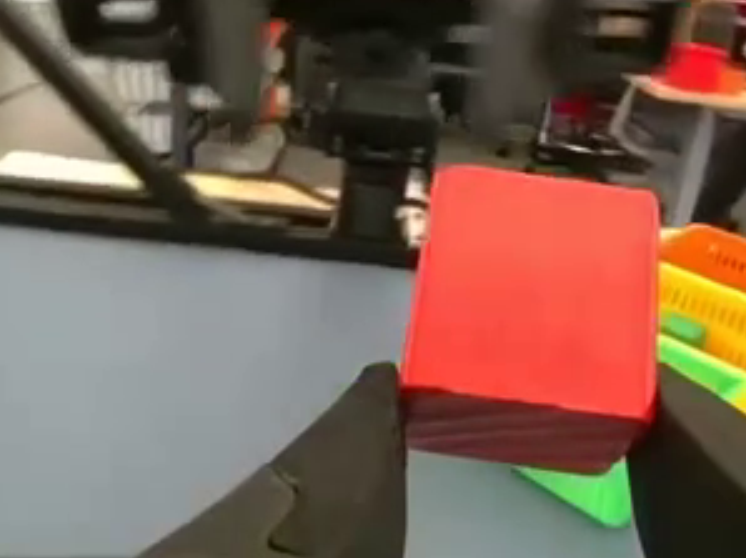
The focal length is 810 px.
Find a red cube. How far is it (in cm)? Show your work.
Pixel: (534, 314)
Edges: (517, 462), (556, 177)
Size in pixels = √((556 − 517)² + (462 − 177)²) = 288 px
Physical size ≈ 3.7 cm
Distance from the camera = focal length × physical size / size in pixels = 810 × 3.7 / 288 = 10.4 cm
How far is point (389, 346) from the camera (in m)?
0.505
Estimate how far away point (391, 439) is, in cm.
8.2
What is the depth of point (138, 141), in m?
0.594
